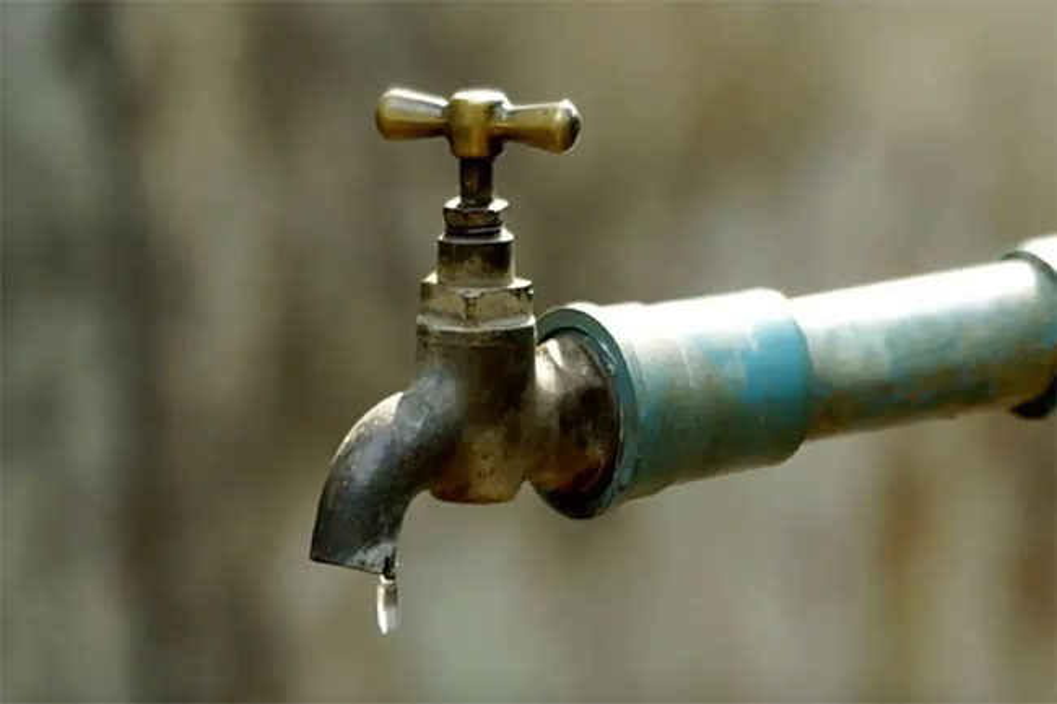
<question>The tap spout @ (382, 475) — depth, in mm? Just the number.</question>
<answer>513</answer>
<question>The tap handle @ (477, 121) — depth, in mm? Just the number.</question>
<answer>519</answer>
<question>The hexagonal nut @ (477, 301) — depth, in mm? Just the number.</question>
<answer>526</answer>
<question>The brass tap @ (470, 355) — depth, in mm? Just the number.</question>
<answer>526</answer>
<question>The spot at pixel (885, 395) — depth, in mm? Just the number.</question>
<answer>606</answer>
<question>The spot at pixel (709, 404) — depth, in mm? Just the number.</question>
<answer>558</answer>
